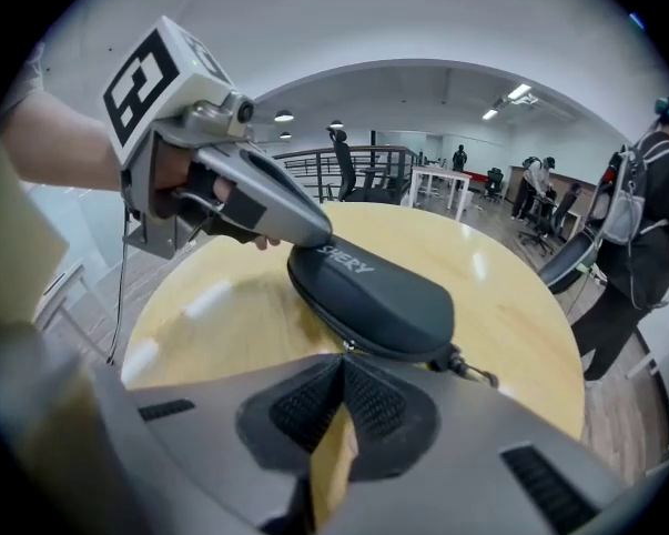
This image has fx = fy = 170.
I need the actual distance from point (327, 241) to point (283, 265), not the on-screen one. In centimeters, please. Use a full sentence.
In the real scene, point (327, 241) and point (283, 265) are separated by 11.1 cm, point to point.
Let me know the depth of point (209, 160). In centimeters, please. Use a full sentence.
Measured from the camera, point (209, 160) is 7.0 cm away.
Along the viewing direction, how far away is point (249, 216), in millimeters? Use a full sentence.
Seen from the camera, point (249, 216) lies at a depth of 98 mm.
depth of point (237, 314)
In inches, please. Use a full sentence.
The camera sees point (237, 314) at a depth of 6.2 in.
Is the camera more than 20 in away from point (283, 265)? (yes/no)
no
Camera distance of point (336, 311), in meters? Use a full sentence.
In camera coordinates, point (336, 311) has a depth of 0.109 m.
